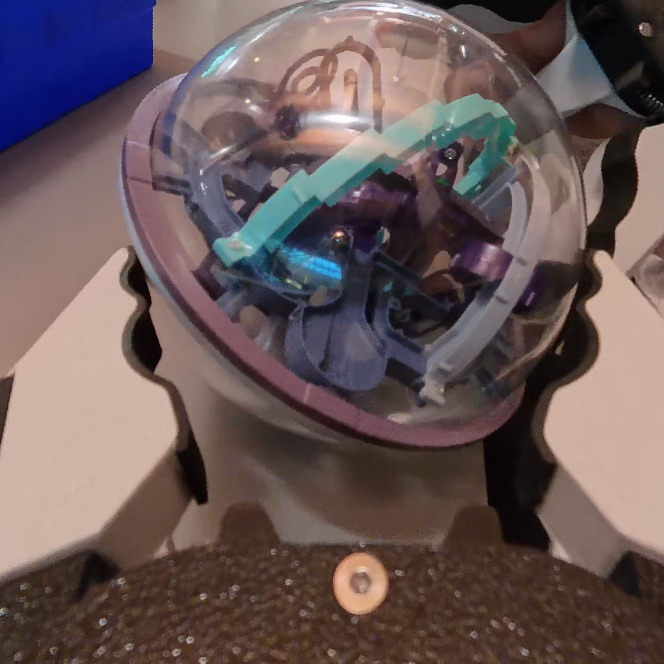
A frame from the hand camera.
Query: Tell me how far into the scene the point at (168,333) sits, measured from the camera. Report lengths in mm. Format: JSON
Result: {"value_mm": 222}
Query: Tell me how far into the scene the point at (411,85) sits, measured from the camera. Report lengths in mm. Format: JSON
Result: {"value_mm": 112}
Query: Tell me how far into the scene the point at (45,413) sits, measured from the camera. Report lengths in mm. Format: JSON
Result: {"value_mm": 81}
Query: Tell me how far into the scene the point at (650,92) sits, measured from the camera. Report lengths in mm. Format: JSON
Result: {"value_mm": 155}
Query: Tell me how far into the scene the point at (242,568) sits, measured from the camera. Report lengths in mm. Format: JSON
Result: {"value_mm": 56}
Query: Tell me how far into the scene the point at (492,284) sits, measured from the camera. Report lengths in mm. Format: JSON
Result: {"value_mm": 111}
